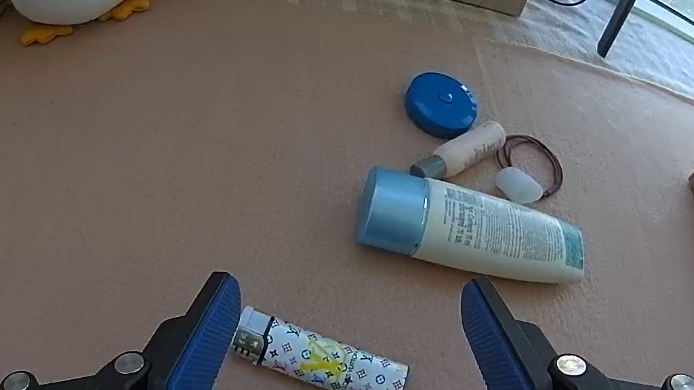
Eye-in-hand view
Prompt: Wiping the photo from its left edge toward its right edge, which gets reached sooner, the blue round lid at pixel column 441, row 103 or the patterned lighter?
Response: The patterned lighter

Prompt: If the arm adds an item to the right end of the row formed by the light blue cap at pixel column 392, row 207 and the patterned lighter, which one does it go next to, the patterned lighter or the light blue cap at pixel column 392, row 207?
Response: The light blue cap

Prompt: A horizontal line sweeps up the photo from the bottom edge. Which of the patterned lighter or the blue round lid does it touch first?
Response: The patterned lighter

